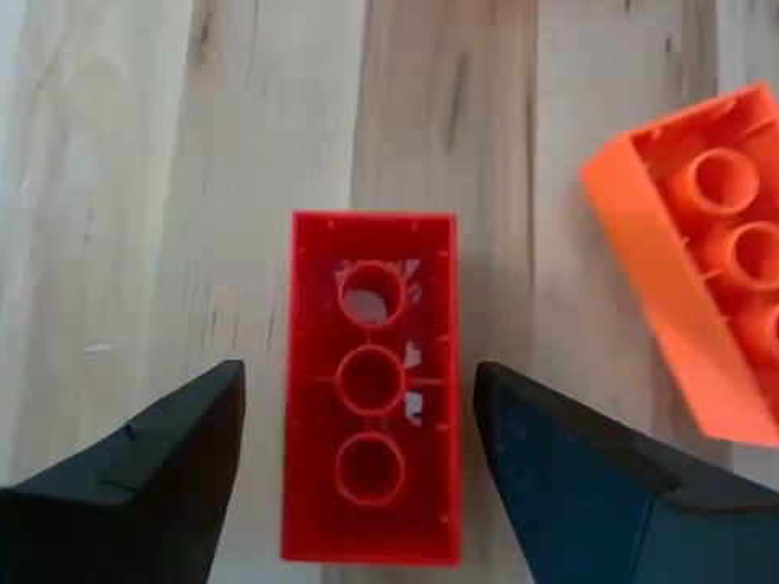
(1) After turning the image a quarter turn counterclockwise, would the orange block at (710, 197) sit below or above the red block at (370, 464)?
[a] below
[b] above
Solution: b
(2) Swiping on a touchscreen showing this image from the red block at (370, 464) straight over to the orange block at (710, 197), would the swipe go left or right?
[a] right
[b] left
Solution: a
